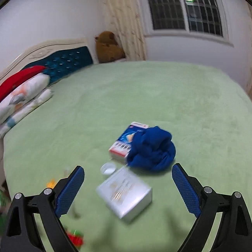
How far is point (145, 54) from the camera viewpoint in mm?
1726

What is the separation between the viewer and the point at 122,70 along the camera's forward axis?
37.65 inches

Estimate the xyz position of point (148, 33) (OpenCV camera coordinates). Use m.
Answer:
(0.354, -1.518, 1.482)

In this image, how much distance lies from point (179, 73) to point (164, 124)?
55.5 centimetres

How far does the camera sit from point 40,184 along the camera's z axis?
0.207 metres

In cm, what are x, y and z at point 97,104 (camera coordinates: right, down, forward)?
(-11.9, -8.9, 48.4)

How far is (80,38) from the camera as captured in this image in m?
1.427

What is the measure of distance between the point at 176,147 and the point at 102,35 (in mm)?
2153

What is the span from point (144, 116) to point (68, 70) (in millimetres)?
1539

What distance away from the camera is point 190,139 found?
0.245 meters

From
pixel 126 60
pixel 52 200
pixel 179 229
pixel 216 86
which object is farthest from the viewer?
pixel 126 60

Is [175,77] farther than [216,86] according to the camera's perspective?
Yes

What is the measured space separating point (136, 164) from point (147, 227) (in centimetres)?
10.6

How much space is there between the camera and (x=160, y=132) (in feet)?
0.631

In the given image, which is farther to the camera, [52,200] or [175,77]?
[175,77]

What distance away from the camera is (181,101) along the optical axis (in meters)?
0.388

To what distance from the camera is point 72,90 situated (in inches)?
30.92
